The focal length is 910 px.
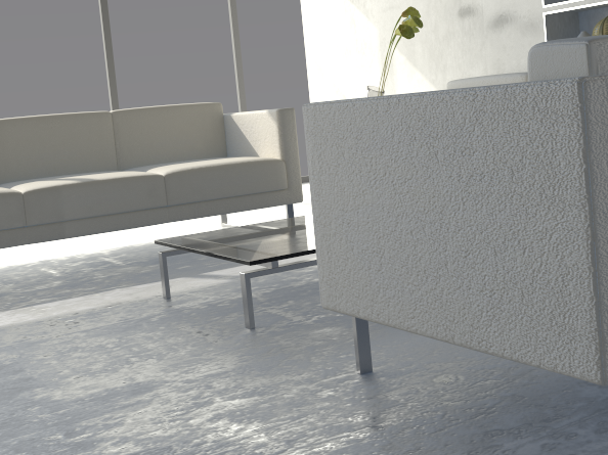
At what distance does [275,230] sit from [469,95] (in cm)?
166

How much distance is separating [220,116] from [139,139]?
1.43ft

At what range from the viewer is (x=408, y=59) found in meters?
4.91

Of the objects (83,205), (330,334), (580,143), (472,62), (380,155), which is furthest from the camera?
(472,62)

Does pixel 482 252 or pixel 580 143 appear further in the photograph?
pixel 482 252

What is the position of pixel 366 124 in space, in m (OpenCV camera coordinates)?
(0.12, -0.19, 1.69)

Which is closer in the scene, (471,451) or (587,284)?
(587,284)

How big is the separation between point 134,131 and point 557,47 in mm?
3293

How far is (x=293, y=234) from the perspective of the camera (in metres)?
2.89

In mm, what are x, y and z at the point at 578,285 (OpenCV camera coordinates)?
(391, 84, 1272)

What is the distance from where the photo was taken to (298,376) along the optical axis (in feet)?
6.64

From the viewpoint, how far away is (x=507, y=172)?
1367 mm

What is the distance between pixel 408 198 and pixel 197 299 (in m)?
1.52

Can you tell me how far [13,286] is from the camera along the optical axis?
3625 millimetres

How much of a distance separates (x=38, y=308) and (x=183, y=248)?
24.0 inches

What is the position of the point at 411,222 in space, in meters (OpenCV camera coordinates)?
(0.19, -0.01, 1.61)

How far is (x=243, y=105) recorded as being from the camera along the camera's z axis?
22.3ft

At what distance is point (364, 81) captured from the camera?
5320mm

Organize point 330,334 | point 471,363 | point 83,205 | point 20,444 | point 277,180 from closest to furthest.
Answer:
point 20,444 → point 471,363 → point 330,334 → point 83,205 → point 277,180

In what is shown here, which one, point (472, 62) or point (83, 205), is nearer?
point (83, 205)

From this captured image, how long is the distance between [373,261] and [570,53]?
591mm

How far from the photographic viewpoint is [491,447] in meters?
1.50

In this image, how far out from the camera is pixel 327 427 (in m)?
1.69
